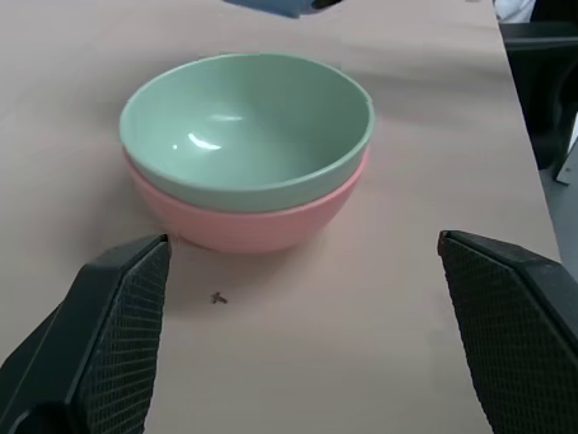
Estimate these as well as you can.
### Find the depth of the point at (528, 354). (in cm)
7.3 cm

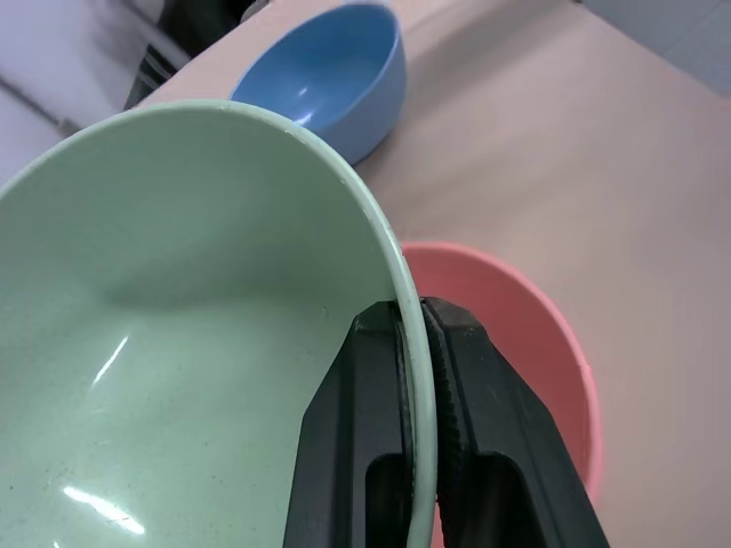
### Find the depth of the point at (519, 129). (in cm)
26.6 cm

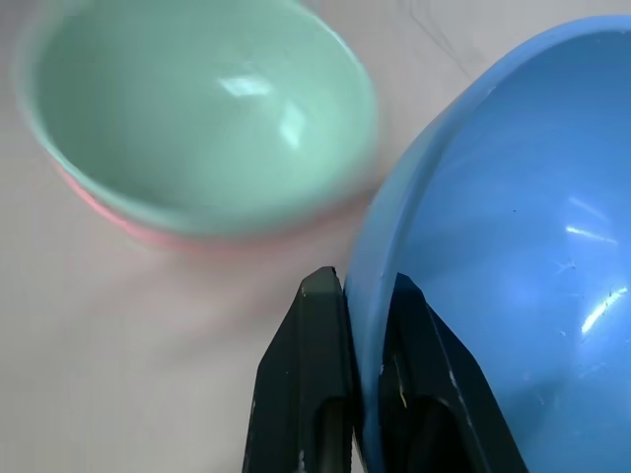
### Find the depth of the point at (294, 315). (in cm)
7.4 cm

